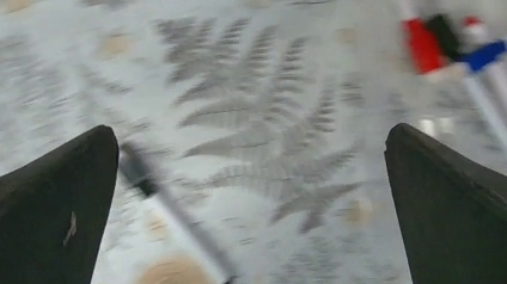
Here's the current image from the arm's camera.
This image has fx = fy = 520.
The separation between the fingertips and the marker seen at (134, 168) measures 7.0 inches.
